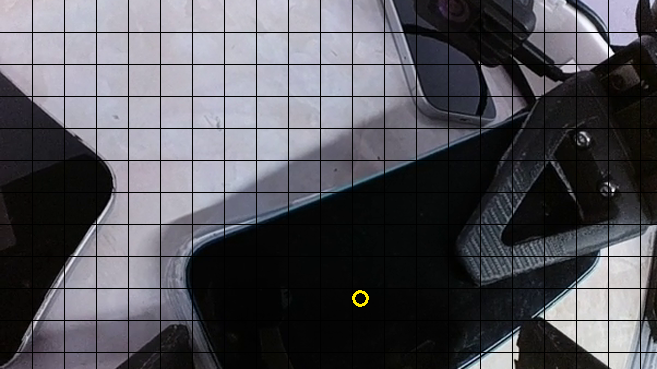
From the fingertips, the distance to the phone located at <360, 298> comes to 15 mm.
